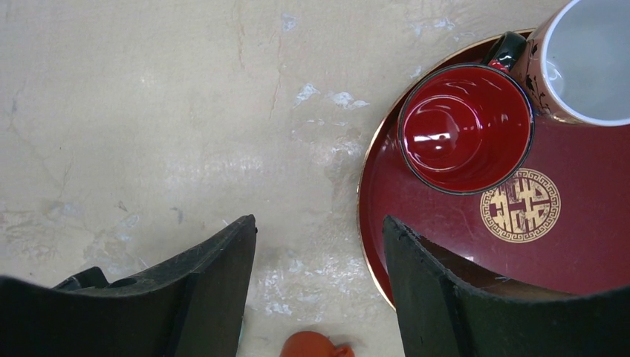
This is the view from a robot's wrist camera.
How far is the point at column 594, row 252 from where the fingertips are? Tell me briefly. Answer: 29.7 centimetres away.
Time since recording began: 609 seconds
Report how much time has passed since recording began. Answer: 609 seconds
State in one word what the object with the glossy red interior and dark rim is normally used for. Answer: Drinking
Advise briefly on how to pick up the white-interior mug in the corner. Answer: Grip it gently and keep it upright
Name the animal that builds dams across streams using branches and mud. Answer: The beaver
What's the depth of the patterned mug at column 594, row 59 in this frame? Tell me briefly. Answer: 22.8 centimetres or so.
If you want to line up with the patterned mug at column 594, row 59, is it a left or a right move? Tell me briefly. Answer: Right!
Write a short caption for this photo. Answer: Gripper reaching toward a tray of mugs
